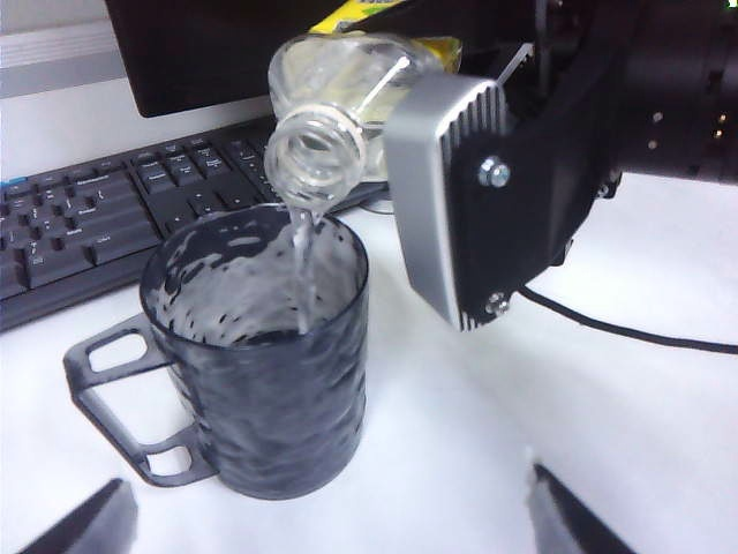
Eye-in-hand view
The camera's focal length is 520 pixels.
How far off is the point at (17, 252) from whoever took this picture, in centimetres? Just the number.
29.9

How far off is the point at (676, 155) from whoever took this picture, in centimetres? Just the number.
15.8

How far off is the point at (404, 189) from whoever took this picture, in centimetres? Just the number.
13.5

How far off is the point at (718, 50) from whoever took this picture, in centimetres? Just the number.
14.4

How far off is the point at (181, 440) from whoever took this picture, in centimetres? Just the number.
23.1

